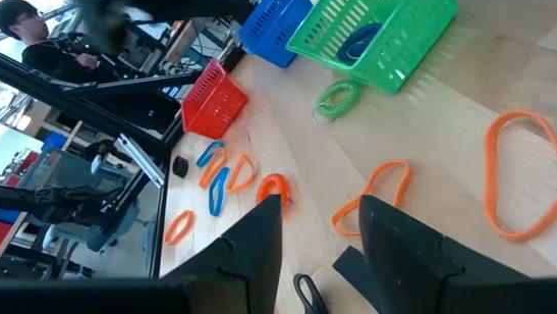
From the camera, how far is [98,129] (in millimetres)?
714

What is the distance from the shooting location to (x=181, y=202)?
0.560m

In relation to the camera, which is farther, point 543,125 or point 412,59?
point 412,59

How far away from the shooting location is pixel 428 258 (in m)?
0.065

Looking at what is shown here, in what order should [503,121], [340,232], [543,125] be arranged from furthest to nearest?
[340,232] > [503,121] > [543,125]

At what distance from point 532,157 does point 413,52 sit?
12.6 cm

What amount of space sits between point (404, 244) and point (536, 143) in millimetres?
150

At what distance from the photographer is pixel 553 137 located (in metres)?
0.161

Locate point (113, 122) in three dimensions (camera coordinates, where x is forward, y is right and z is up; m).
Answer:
(0.719, -0.351, 0.073)

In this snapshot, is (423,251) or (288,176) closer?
(423,251)

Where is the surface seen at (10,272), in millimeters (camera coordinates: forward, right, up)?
(3382, -2633, -1139)

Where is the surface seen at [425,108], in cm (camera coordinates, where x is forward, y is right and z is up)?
(24.3, 11.1, 3.7)

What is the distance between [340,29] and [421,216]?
0.810ft

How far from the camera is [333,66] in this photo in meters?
0.266

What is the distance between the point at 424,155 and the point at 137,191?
2.462 ft

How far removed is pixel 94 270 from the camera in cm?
370.4

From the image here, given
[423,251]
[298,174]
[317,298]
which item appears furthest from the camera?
[298,174]

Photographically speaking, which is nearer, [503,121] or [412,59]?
[503,121]

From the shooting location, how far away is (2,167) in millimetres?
4102

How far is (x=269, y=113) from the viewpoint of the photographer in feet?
1.501

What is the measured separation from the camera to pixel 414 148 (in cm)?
23.4

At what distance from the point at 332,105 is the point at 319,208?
0.378 ft

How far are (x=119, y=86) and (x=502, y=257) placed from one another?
27.81 inches
